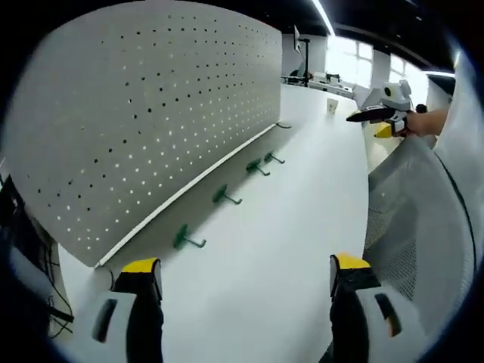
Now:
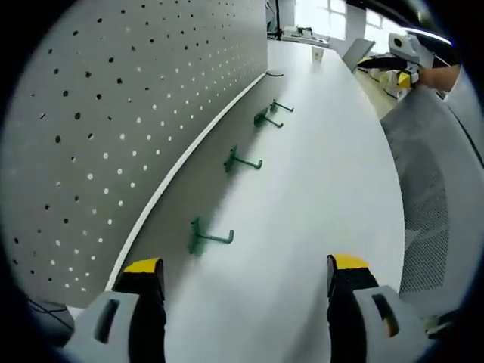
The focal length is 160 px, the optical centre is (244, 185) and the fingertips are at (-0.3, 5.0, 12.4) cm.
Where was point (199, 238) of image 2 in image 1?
[182, 239]
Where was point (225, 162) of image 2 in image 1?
[214, 195]
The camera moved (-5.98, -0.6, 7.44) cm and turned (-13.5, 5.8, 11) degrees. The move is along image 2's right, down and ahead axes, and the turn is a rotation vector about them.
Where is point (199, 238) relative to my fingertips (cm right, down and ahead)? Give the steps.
In image 1: (182, 239)
Lens distortion: too large to triangulate
Depth ~ 16.6 cm
Right of the camera ~ -4.9 cm
Down from the camera ~ 6.0 cm
From the fingertips = (right, down, depth) - fingertips = (-4.9, 6.0, 16.6) - (-0.3, 5.0, 12.4) = (-4.6, 1.0, 4.2) cm
Would the fingertips close on that exact spot? no
